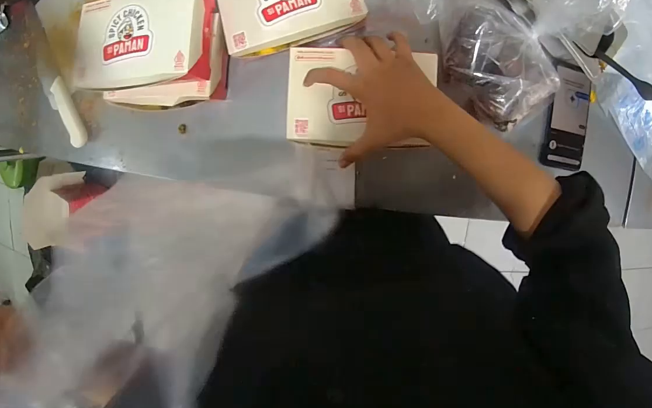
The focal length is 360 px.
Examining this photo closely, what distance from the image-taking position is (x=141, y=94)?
1.328 ft

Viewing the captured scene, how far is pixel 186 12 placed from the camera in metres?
0.322

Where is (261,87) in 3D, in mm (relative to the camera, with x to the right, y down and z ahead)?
(-91, -160, 475)

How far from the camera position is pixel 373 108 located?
0.366 meters

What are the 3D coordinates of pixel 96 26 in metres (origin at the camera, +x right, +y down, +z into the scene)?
(-0.279, -0.199, 0.326)

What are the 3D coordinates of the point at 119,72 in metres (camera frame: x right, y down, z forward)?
(-0.237, -0.140, 0.337)

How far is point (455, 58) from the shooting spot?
1.226 ft

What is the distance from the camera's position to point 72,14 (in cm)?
43.6

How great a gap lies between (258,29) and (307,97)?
0.332 feet

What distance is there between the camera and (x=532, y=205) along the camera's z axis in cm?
29.8

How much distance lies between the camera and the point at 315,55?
0.387 meters

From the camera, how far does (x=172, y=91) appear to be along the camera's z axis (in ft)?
1.300

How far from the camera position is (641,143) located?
0.417 meters
